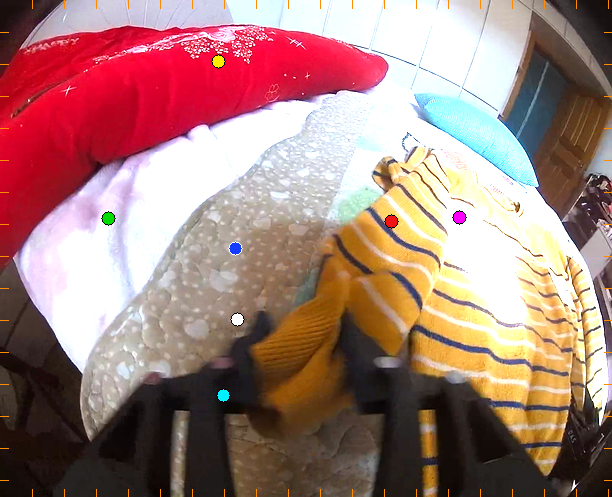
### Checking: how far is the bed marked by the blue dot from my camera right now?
15.8 cm.

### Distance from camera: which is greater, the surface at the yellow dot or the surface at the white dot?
The surface at the yellow dot.

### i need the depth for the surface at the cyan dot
6.4 cm.

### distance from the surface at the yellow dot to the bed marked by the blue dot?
26.7 cm.

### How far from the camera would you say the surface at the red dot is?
16.7 cm.

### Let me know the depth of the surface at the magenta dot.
23.3 cm.

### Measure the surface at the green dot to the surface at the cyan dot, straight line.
18.6 cm.

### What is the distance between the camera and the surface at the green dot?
15.1 cm.

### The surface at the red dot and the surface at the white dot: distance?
12.7 cm.

